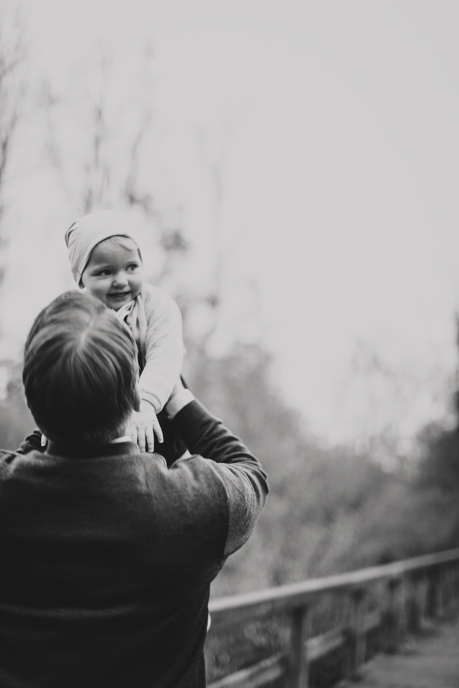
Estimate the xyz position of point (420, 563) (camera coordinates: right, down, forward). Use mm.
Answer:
(2124, 2442, 7344)

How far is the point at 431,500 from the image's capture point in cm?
1341

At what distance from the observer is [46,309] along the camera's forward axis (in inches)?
38.8

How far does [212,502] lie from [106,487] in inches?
6.0

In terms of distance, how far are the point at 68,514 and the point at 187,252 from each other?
919 centimetres

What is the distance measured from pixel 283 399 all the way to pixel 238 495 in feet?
47.1

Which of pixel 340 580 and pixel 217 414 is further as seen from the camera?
pixel 217 414

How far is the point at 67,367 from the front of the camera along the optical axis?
89 cm

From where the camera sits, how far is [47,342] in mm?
906

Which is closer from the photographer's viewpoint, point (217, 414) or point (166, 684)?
point (166, 684)

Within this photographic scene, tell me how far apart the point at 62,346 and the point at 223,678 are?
2.93 m

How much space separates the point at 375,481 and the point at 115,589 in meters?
13.1

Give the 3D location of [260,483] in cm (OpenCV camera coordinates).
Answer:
(5, 23, 108)

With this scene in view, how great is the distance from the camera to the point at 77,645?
0.91 meters

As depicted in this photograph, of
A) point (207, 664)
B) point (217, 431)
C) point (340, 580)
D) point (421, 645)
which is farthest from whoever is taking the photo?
point (421, 645)

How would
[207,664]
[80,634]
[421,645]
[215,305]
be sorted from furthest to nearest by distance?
[215,305]
[421,645]
[207,664]
[80,634]

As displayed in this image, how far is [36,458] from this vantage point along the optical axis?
0.93m

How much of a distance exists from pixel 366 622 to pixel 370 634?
0.39 m

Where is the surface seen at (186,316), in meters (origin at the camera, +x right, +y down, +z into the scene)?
(-0.69, -0.45, 10.62)

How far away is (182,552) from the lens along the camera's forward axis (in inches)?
36.7

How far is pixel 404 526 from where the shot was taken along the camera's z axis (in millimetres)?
12172

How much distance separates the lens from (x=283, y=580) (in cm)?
933

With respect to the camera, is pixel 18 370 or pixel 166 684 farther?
pixel 18 370
